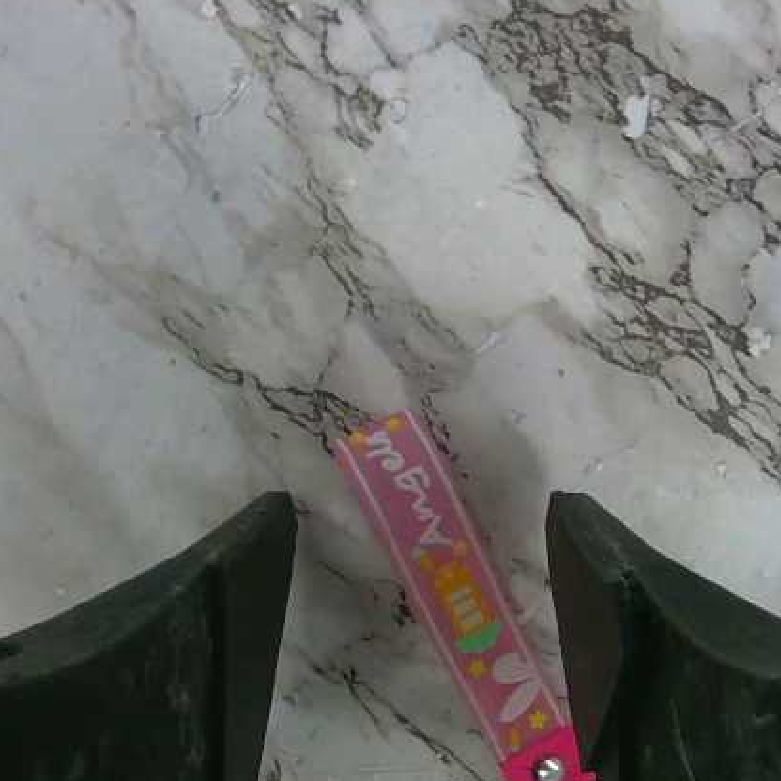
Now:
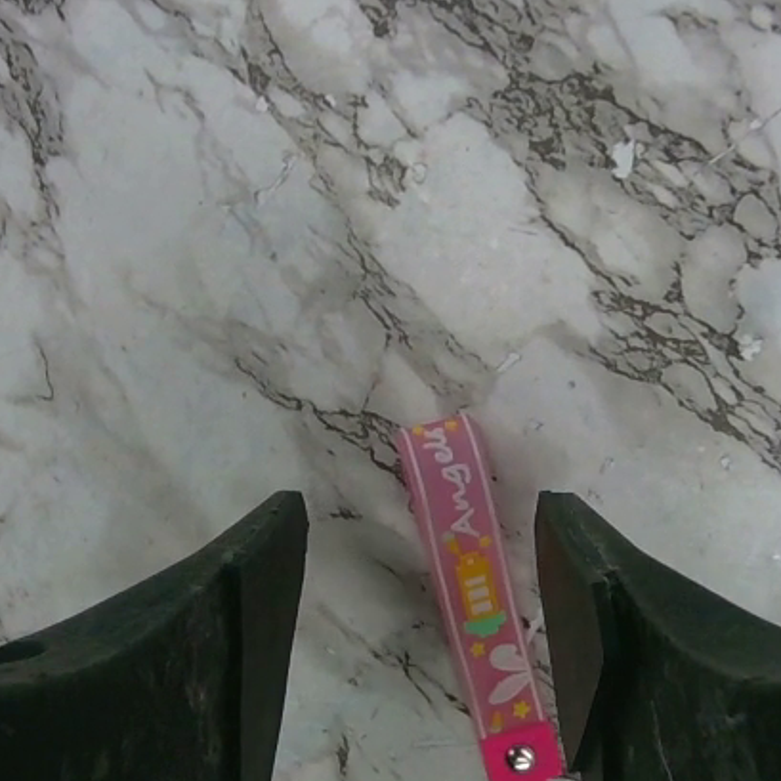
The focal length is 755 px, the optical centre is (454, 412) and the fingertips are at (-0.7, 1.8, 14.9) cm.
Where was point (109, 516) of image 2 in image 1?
out of view
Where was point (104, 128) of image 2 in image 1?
[3, 17]
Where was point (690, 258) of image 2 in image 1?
[702, 237]
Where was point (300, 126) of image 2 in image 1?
[256, 40]
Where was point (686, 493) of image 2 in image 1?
[677, 501]
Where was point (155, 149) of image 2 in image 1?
[70, 51]
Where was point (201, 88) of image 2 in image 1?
out of view
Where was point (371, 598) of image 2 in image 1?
[315, 607]
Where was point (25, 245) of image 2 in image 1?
out of view
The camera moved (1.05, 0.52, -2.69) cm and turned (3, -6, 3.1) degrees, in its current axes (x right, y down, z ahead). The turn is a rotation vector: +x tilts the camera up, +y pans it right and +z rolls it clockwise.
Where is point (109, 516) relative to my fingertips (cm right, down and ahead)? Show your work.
Match in image 1: out of view, so can't triangulate
Depth ≈ 19.7 cm
Right of the camera = (x - centre x) * depth / focal length = (109 - 454) * 19.7 / 755 = -9.0 cm
Down from the camera = (y - centre y) * depth / focal length = (516 - 412) * 19.7 / 755 = 2.7 cm
Offset = (right, down, depth) - fingertips = (-9.0, 2.7, 19.7) - (-0.7, 1.8, 14.9) = (-8.3, 0.9, 4.8) cm
Is that point where the fingertips would close? no
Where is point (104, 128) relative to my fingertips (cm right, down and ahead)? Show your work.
Match in image 1: (3, 17)
Lens distortion: small
With the camera's turn undone = (3, 17) rotated by (-3, 6, -3.1) degrees = (96, 106)
Disparity in y = 106 - 128 = -22 px
Pixels from centre = 106 - 412 = -306 px
Depth = (focal length * move down - pixels from centre * move ahead) / disparity = (755 * 0.52 - (-306) * (-2.69)) / (-22) = (392.6 - 823.14) / (-22) = -430.54 / (-22) = 19.6 cm
Right of the camera ≈ -9.2 cm
Down from the camera ≈ -7.4 cm
Offset = (right, down, depth) - fingertips = (-9.2, -7.4, 19.6) - (-0.7, 1.8, 14.9) = (-8.5, -9.2, 4.7) cm
Is that point where the fingertips would close? no
